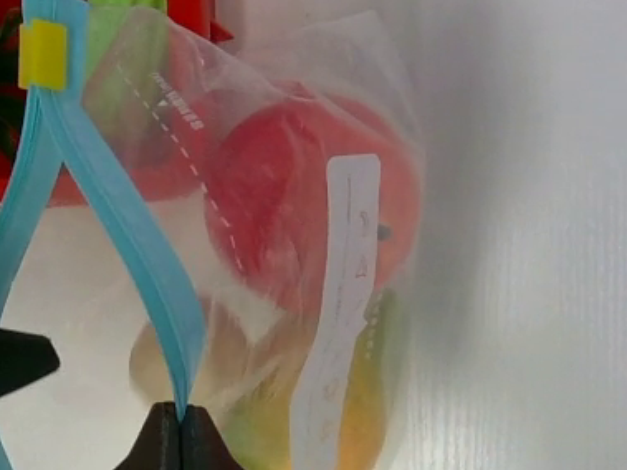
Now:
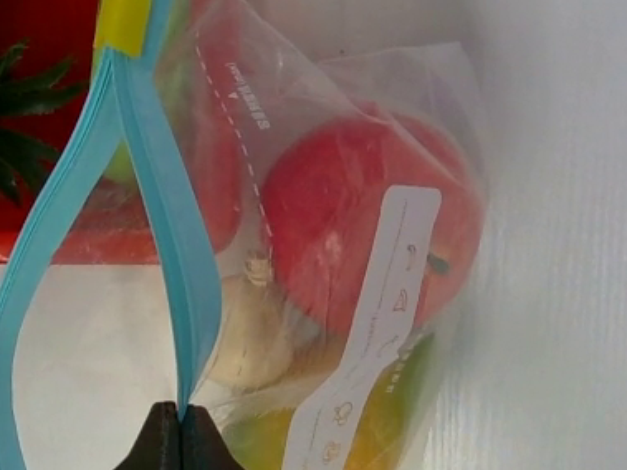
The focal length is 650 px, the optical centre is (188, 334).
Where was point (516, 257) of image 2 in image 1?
[476, 207]
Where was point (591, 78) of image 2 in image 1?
[538, 37]
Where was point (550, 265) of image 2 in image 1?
[507, 214]
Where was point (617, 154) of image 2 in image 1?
[565, 107]
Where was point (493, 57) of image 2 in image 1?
[449, 21]
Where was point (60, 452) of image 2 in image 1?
[55, 411]
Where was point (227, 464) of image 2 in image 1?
on the gripper
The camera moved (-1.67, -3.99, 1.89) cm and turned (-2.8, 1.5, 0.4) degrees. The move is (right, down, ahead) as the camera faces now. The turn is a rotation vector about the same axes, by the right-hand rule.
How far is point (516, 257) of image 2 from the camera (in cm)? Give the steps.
In image 1: (476, 207)
Lens distortion: small
Without the rotation = (476, 207) rotated by (2.8, -1.5, -0.4) degrees = (458, 173)
Disparity in y = 173 - 257 = -84 px
Pixels from centre = 173 - 334 = -161 px
Depth = (focal length × move down - pixels from centre × move ahead) / disparity = (650 × (-3.99) - (-161) × 1.89) / (-84) = (-2593.5 - (-304.29)) / (-84) = -2289.21 / (-84) = 27.3 cm
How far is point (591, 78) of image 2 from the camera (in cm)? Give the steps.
In image 1: (538, 37)
Lens distortion: small
Without the rotation = (538, 37) rotated by (2.8, -1.5, -0.4) degrees = (522, 0)
Disparity in y = 0 - 78 = -78 px
Pixels from centre = 0 - 334 = -334 px
Depth = (focal length × move down - pixels from centre × move ahead) / disparity = (650 × (-3.99) - (-334) × 1.89) / (-78) = (-2593.5 - (-631.26)) / (-78) = -1962.24 / (-78) = 25.2 cm
